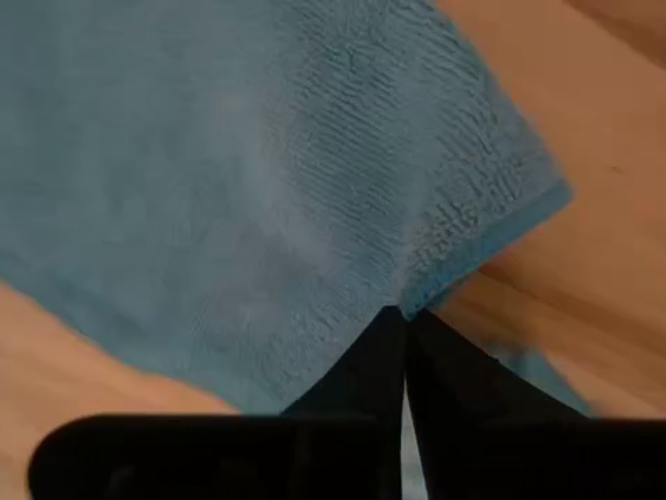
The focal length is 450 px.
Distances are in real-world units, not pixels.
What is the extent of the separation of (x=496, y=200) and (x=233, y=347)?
105mm

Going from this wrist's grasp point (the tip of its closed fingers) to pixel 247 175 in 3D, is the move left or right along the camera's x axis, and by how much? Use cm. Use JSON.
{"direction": "left", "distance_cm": 4.6}

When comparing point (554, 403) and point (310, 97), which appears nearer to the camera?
point (554, 403)

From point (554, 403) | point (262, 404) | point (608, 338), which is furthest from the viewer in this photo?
point (262, 404)

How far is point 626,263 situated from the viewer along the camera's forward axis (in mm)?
139

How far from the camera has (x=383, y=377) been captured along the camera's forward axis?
69 millimetres

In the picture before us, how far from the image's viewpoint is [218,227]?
15.2 cm

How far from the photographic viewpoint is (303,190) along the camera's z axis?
14.3 cm

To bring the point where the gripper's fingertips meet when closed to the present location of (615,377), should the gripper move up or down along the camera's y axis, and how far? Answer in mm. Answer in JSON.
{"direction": "down", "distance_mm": 26}

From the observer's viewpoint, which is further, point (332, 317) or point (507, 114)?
point (332, 317)

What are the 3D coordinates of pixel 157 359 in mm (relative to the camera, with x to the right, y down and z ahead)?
(-65, 41, 173)

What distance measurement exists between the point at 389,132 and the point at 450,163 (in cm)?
2.1

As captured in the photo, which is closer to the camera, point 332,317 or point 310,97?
point 310,97

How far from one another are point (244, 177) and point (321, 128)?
2.9 cm

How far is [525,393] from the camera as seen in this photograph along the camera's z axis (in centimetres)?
6.2

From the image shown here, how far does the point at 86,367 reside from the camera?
0.181 m

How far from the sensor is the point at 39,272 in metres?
0.166

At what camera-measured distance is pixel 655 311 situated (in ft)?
0.470

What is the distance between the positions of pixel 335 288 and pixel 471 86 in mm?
76

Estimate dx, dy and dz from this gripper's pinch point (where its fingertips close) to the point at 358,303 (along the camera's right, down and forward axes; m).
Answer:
(-0.011, -0.002, 0.045)

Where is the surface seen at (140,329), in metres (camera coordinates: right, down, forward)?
(-0.069, 0.029, 0.169)

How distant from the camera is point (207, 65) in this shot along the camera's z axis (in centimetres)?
13.3

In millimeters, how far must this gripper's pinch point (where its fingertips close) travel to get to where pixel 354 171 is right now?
55

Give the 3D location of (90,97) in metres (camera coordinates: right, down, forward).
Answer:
(-0.072, -0.046, 0.141)

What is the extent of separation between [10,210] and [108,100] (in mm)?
54

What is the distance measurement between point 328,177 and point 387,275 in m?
0.037

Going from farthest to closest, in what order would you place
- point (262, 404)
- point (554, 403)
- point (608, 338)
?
point (262, 404), point (608, 338), point (554, 403)
